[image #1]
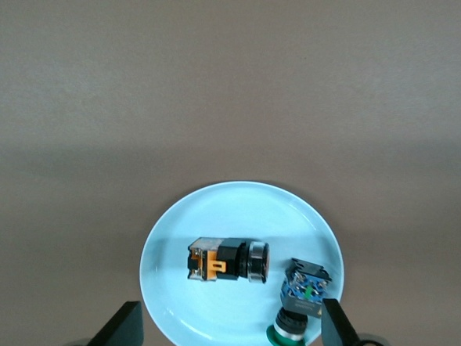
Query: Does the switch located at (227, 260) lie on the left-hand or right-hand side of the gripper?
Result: left
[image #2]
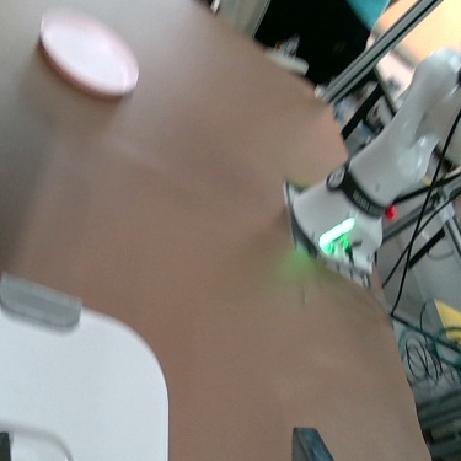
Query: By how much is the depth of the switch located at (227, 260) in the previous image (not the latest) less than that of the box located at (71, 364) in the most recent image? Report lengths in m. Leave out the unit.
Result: 0.105
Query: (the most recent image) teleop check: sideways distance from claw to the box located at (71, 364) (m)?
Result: left: 0.073
